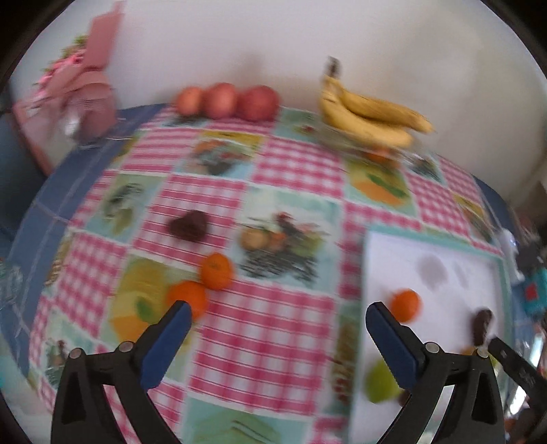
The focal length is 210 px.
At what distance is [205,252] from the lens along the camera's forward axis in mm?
221

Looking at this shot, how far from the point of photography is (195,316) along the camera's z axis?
16.7 cm

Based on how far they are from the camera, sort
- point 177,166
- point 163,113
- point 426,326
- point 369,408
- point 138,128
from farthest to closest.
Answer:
1. point 163,113
2. point 138,128
3. point 177,166
4. point 426,326
5. point 369,408

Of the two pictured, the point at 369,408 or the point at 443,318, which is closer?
the point at 369,408

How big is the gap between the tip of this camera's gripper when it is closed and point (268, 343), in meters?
0.079

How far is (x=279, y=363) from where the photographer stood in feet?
0.559

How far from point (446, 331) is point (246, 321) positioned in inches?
9.56

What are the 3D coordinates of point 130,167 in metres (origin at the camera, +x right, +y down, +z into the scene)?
(-0.253, -0.127, 0.282)

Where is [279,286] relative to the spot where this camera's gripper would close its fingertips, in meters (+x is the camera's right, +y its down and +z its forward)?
(0.003, 0.011, 0.077)

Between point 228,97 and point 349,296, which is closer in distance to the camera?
point 349,296

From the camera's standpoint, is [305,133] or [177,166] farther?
[305,133]

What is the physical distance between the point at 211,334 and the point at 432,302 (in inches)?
10.03

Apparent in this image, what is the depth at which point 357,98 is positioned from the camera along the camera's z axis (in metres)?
0.259

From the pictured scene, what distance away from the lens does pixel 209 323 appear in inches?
7.29

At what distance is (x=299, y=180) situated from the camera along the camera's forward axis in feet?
0.890

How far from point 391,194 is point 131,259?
363 millimetres

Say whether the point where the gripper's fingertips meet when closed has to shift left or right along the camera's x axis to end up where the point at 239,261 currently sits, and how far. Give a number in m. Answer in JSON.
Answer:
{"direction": "left", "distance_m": 0.040}

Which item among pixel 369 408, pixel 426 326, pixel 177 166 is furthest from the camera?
pixel 177 166

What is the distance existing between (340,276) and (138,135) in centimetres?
45.6

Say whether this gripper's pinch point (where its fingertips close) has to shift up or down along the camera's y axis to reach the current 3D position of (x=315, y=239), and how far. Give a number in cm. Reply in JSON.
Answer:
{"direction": "up", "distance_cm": 3.6}

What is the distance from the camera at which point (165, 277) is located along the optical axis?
203 mm

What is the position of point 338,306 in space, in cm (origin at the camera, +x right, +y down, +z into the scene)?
(6.2, 6.7, 20.0)

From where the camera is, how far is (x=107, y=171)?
28.0 cm

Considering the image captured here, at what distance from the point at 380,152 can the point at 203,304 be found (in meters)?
0.313

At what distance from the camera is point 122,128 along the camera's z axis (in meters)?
0.355

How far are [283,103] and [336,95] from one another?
17.0 cm

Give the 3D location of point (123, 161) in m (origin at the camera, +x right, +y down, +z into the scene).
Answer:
(-0.282, -0.145, 0.290)
